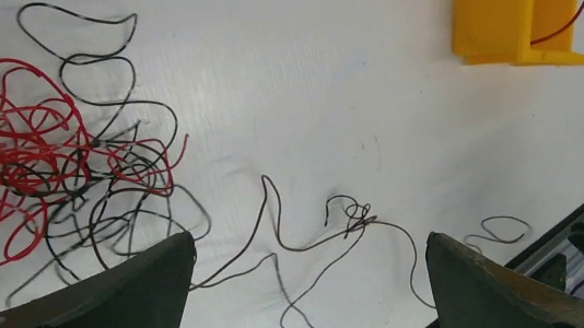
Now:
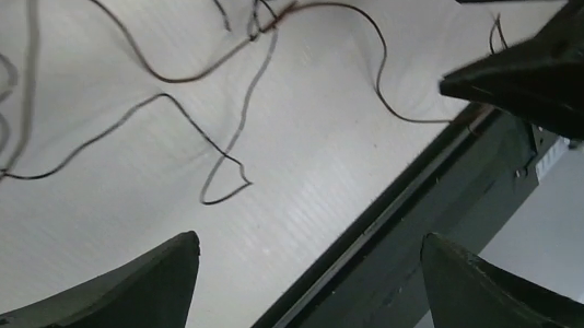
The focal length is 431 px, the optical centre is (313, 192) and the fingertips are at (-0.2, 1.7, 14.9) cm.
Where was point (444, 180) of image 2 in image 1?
out of view
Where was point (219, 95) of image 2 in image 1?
[306, 264]
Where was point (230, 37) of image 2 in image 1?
[326, 231]
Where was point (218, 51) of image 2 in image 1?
[317, 237]
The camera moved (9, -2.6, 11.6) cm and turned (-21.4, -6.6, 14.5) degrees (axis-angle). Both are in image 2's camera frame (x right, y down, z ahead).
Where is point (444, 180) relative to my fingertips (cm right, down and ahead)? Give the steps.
In image 1: out of view, so can't triangulate
Estimated depth: about 38.8 cm
Right of the camera = (x - centre x) * depth / focal length = (444 - 313) * 38.8 / 431 = 11.8 cm
Down from the camera = (y - centre y) * depth / focal length = (180 - 192) * 38.8 / 431 = -1.1 cm
From the fingertips = (right, down, depth) - fingertips = (11.8, -1.1, 38.8) - (-0.2, 1.7, 14.9) = (12.0, -2.8, 23.9) cm
Between the fingers? no
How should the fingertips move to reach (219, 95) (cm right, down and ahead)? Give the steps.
In image 1: (306, 264)
Lens distortion: small
Without the rotation = (306, 264) rotated by (21.4, 6.6, -14.5) degrees = (354, 96)
Disparity in x = 354 - 219 = 135 px
Pixels from centre = 354 - 313 = 41 px
Depth = (focal length * move right - pixels from centre * move ahead) / disparity = (431 * 9 - 41 * 11.6) / 135 = (3879 - 475.6) / 135 = 3403.4 / 135 = 25.2 cm
Right of the camera = (x - centre x) * depth / focal length = (219 - 313) * 25.2 / 431 = -5.5 cm
Down from the camera = (y - centre y) * depth / focal length = (95 - 192) * 25.2 / 431 = -5.7 cm
From the fingertips = (right, down, depth) - fingertips = (-5.5, -5.7, 25.2) - (-0.2, 1.7, 14.9) = (-5.3, -7.4, 10.3) cm
Between the fingers? no
